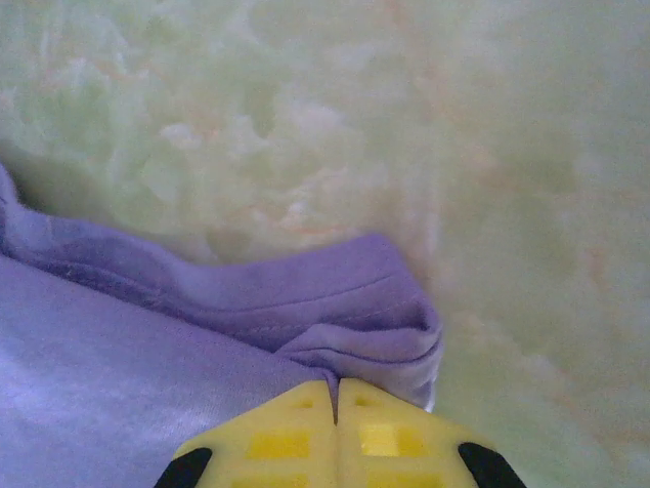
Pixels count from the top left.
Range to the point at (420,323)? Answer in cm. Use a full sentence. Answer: The estimated depth of the point at (420,323) from the camera is 8.9 cm.
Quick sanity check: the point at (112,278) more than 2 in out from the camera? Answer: Yes
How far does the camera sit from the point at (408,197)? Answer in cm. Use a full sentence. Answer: In camera coordinates, the point at (408,197) has a depth of 9.1 cm.
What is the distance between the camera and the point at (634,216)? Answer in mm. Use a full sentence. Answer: Relative to the camera, the point at (634,216) sits at a depth of 76 mm.
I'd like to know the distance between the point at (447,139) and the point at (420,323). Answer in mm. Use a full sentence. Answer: The actual distance between the point at (447,139) and the point at (420,323) is close to 41 mm.
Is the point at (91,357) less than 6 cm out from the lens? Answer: No
